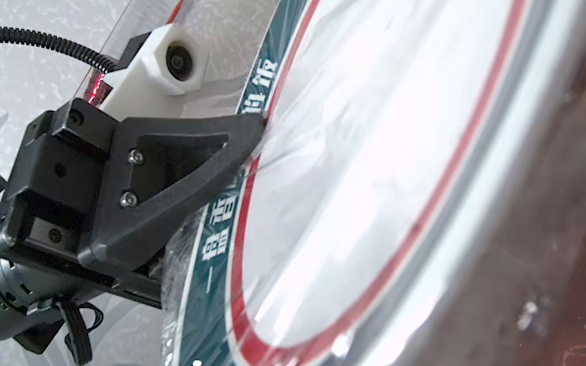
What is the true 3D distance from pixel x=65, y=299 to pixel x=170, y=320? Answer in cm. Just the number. 9.3
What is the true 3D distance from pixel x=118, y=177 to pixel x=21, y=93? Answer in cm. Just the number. 55.5
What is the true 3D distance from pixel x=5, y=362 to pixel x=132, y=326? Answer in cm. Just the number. 16.7
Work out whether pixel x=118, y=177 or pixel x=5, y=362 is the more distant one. pixel x=5, y=362
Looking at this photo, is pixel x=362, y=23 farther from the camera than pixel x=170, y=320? no
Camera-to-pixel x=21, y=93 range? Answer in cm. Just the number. 65.2
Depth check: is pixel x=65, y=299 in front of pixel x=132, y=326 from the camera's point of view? yes
